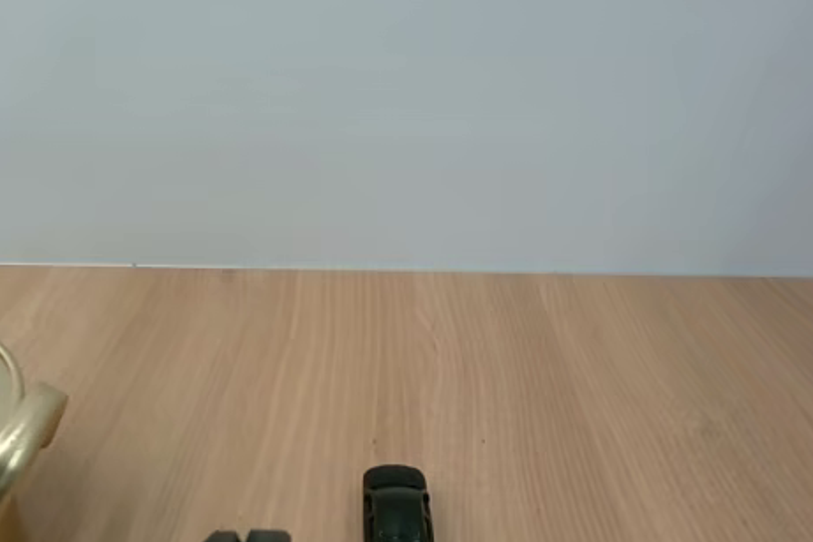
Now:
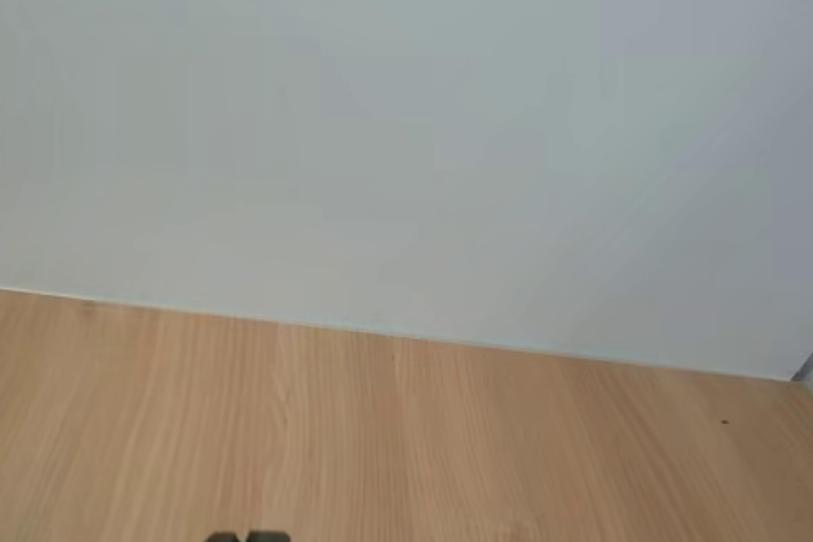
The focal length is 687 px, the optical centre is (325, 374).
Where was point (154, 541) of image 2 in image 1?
[314, 447]
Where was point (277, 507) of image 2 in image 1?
[437, 415]
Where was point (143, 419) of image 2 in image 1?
[291, 353]
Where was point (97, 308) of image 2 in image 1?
[237, 274]
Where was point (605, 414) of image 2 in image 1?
[789, 321]
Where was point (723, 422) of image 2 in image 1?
out of view
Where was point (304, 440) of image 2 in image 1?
[456, 360]
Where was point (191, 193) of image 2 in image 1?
[320, 139]
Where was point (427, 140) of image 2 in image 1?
[552, 45]
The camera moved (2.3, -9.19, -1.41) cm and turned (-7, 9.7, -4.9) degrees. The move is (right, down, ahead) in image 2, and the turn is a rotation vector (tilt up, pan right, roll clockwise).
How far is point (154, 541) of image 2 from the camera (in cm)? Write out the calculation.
Match in image 1: (314, 447)
Lens distortion: small
Corrected for the turn = (314, 447) rotated by (7, -9.7, 4.9) degrees = (194, 357)
Parallax in y = 357 − 541 = -184 px
Pixels from centre = 357 − 374 = -17 px
Depth = (focal length × move down − pixels from centre × move ahead) / parallax = (687 × (-9.19) − (-17) × (-1.41)) / (-184) = (-6313.53 − 23.97) / (-184) = -6337.5 / (-184) = 34.4 cm
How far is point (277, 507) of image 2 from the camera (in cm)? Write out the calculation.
Match in image 1: (437, 415)
Lens distortion: small
Corrected for the turn = (437, 415) rotated by (7, -9.7, 4.9) degrees = (319, 335)
Parallax in y = 335 − 507 = -172 px
Pixels from centre = 335 − 374 = -39 px
Depth = (focal length × move down − pixels from centre × move ahead) / parallax = (687 × (-9.19) − (-39) × (-1.41)) / (-172) = (-6313.53 − 54.99) / (-172) = -6368.52 / (-172) = 37.0 cm
